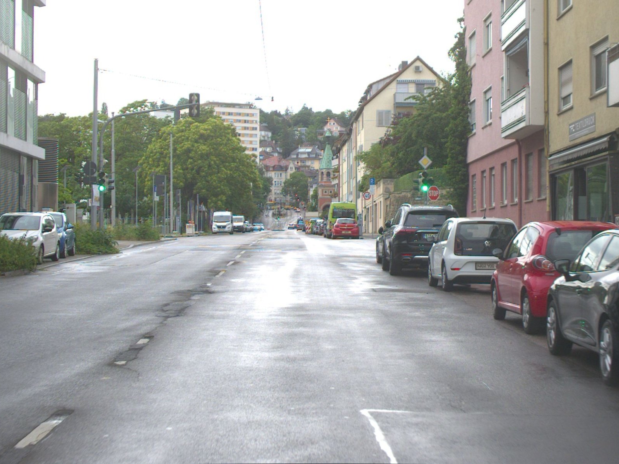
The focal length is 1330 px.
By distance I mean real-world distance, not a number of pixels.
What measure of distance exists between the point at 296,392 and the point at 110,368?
2485 mm

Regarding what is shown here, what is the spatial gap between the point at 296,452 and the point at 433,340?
776 cm

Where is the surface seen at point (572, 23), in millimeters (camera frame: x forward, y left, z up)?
(36950, -7331, 5789)

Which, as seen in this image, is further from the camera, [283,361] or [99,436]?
[283,361]

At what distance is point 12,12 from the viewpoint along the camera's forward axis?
54.2 m

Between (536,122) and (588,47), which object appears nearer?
(588,47)

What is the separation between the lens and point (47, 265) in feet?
114

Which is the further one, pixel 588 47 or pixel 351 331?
pixel 588 47

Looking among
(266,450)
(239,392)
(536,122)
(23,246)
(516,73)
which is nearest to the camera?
(266,450)

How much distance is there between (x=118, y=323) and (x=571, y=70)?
22083 millimetres

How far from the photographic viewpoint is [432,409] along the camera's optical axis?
10616 millimetres

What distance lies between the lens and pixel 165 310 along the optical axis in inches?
805

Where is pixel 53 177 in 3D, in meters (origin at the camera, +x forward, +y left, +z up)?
(72.21, 13.95, 2.96)

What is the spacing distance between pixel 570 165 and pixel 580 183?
124 cm

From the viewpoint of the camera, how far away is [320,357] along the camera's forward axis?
14190mm

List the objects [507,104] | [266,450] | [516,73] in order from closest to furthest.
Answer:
[266,450] < [516,73] < [507,104]

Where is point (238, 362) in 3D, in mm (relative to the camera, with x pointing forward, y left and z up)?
(13707, 736, -1336)

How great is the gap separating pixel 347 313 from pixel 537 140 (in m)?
23.9

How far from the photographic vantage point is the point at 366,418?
992 cm

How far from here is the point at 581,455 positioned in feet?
28.6

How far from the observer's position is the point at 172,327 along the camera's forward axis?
17.6 metres

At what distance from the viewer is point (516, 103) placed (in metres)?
47.4

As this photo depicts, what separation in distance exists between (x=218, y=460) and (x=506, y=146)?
4169cm
